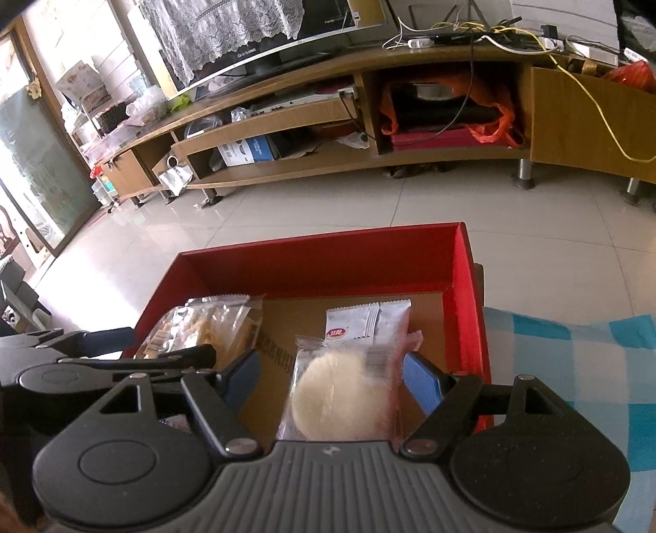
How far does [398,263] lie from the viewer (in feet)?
0.841

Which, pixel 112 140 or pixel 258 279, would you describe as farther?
pixel 112 140

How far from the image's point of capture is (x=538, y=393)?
7.0cm

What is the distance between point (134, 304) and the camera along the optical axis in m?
0.902

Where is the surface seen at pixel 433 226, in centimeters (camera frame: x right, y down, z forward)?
(8.0, -4.6, 22.6)

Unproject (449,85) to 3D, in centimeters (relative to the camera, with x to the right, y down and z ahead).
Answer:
(28.9, -48.6, 58.8)

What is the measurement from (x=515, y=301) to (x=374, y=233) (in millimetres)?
431

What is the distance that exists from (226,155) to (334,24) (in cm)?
59.4

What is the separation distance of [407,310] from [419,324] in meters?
0.025

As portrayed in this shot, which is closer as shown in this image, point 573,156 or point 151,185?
point 573,156

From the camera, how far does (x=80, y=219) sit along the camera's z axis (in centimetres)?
194.0

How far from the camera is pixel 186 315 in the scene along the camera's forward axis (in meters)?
0.225

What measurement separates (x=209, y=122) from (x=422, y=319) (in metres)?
0.944

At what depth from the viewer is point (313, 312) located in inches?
11.20

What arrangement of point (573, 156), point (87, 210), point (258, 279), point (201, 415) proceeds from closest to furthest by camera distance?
1. point (201, 415)
2. point (258, 279)
3. point (573, 156)
4. point (87, 210)

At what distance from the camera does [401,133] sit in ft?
2.265

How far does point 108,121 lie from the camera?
1.160 metres
